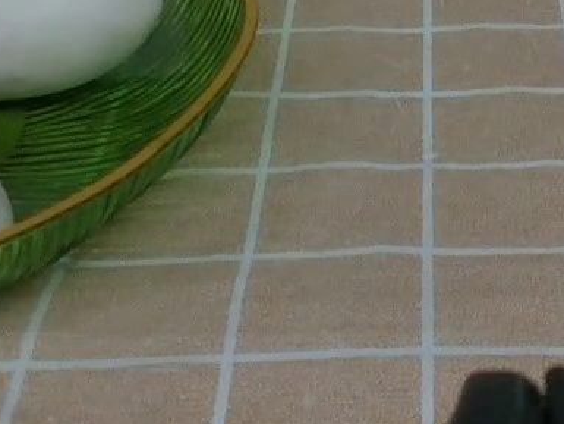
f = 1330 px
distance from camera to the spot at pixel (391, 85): 42.0 centimetres
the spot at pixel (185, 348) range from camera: 33.4 centimetres
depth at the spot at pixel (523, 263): 34.7 centimetres
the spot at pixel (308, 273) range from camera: 35.2 centimetres
